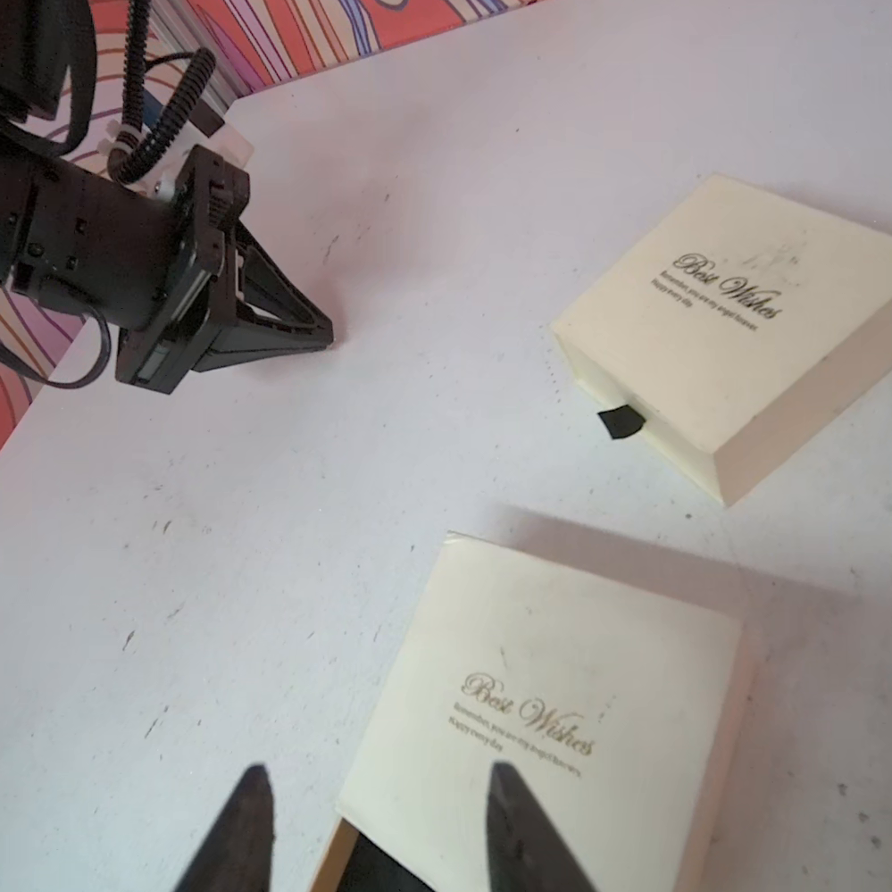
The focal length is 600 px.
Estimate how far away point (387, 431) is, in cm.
30.3
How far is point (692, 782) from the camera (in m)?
0.14
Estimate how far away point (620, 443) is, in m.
0.23
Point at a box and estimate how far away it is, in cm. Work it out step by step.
Position in the image: (763, 305)
Edges: (667, 218), (841, 409)
Span in the image = √((841 - 667)² + (409 - 218)²) = 258 px
Real span ≈ 8.5 cm
Distance = focal length × real span / span in the image = 600 × 8.5 / 258 = 19.8 cm
